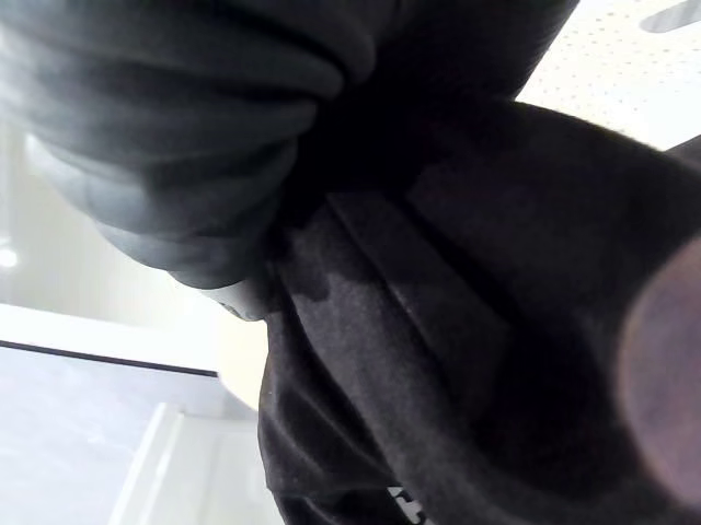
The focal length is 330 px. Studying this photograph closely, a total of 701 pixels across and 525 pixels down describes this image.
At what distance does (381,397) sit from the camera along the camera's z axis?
0.220ft

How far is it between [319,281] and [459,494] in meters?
0.05

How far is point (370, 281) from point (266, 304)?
1.40 inches

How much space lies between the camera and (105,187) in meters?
0.05

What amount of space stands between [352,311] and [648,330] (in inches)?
2.03

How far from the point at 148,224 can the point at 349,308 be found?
0.04 meters

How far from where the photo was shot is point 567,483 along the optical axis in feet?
0.19

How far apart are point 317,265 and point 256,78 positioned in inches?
1.46

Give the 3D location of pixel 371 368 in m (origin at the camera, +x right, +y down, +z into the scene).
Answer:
(0.006, 0.019, 0.067)

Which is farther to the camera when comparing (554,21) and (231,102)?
(554,21)

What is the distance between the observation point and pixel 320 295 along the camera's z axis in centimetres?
7.3

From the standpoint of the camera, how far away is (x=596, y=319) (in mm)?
62

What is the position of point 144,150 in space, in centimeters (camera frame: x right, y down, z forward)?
(-2.8, -1.7, 4.6)

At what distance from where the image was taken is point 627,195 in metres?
0.07

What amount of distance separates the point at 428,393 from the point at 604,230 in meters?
0.05

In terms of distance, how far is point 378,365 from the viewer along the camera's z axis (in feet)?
0.22

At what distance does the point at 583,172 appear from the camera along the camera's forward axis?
0.223 ft

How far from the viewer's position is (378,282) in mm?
66

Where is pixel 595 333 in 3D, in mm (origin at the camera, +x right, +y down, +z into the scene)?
(47, 11, 62)

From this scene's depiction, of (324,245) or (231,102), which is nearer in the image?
(231,102)
